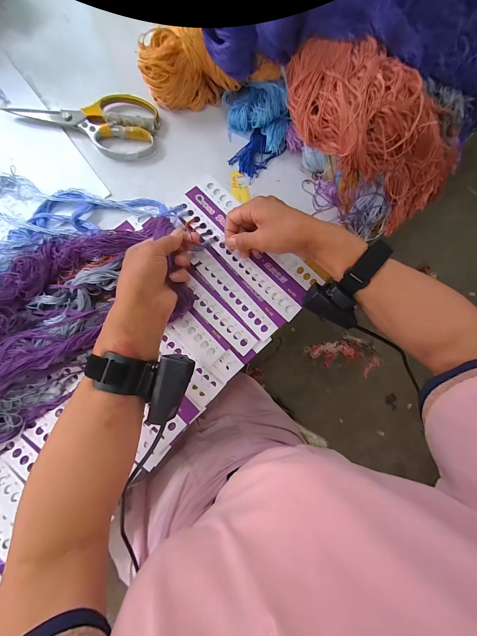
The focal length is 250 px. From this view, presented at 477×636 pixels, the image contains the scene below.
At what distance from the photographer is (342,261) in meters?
0.285

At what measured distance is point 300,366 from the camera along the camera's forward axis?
0.985 metres

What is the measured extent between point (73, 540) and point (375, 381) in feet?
3.660

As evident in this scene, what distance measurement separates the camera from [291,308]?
366 millimetres

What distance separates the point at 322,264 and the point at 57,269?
1.146 feet

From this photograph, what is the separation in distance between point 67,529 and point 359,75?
534 millimetres

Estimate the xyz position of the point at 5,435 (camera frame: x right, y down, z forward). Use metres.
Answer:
(-0.304, 0.153, 0.325)

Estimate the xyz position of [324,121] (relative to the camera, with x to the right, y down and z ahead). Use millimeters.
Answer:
(107, -245, 311)

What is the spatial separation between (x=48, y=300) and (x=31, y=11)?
47.3cm

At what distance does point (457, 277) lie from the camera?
1.361 m

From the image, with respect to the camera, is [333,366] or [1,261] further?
[333,366]

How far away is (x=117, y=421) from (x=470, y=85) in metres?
0.563

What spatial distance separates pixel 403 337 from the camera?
28.6cm

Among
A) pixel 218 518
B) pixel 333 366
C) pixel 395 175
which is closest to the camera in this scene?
pixel 218 518

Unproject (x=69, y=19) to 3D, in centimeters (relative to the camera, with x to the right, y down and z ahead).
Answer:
(-26.8, -47.3, 39.5)

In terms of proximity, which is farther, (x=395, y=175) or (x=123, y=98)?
(x=123, y=98)

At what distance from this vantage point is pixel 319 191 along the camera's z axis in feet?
1.275

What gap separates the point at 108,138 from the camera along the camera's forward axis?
1.227ft

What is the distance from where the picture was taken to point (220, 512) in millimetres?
232

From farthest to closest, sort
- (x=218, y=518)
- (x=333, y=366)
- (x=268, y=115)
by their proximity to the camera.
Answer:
(x=333, y=366) > (x=268, y=115) > (x=218, y=518)

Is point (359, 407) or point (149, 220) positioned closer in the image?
point (149, 220)

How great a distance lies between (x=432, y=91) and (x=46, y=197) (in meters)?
0.523

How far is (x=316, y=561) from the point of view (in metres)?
0.156
